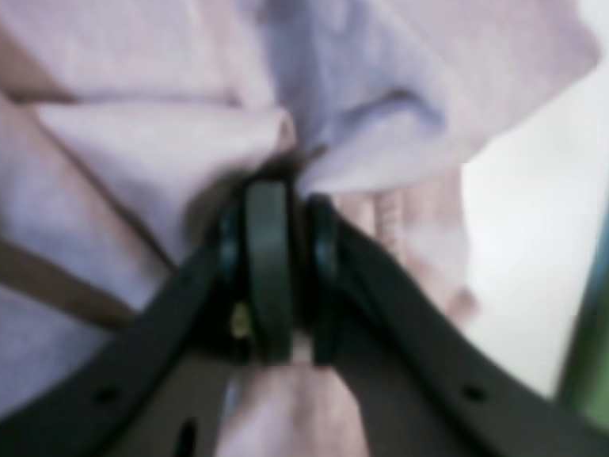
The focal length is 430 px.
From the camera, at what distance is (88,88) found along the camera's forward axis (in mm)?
102

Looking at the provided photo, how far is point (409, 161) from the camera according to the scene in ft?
0.361

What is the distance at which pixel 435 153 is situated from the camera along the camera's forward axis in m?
0.111

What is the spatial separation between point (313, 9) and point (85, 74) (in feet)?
0.181

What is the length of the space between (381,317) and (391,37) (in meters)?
0.065

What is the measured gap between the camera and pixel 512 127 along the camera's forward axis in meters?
0.126

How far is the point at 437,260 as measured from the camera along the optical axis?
134mm

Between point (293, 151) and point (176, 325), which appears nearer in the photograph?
point (176, 325)

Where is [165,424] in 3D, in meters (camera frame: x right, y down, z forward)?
(-0.021, 0.029, 0.062)

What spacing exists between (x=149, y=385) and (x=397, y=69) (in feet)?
0.284

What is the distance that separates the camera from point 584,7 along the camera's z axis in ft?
0.399

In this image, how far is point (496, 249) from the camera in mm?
140

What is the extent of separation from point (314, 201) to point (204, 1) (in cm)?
5.4

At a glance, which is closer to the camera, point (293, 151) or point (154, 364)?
point (154, 364)

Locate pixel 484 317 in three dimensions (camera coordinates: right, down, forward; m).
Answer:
(0.061, 0.030, 0.147)

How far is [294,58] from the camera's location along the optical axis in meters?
0.105

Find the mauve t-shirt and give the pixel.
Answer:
(25,158)
